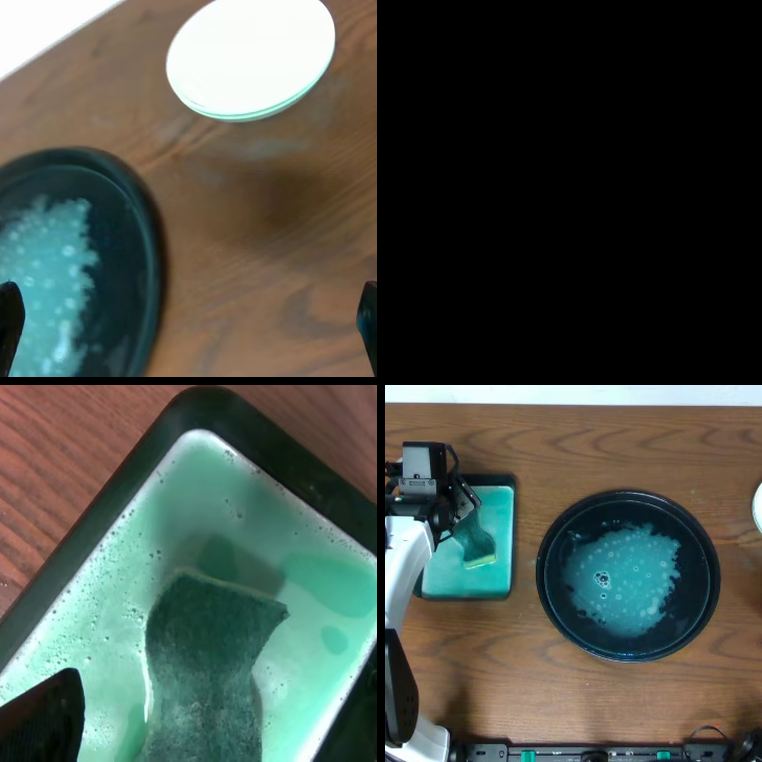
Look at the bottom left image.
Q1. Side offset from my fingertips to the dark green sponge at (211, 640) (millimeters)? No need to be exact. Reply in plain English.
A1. Lining my fingers up with the dark green sponge at (211, 640) takes a sideways move of 5 mm to the left.

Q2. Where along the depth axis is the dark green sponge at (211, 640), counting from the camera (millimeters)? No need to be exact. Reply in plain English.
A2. Relative to the camera, the dark green sponge at (211, 640) sits at a depth of 178 mm.

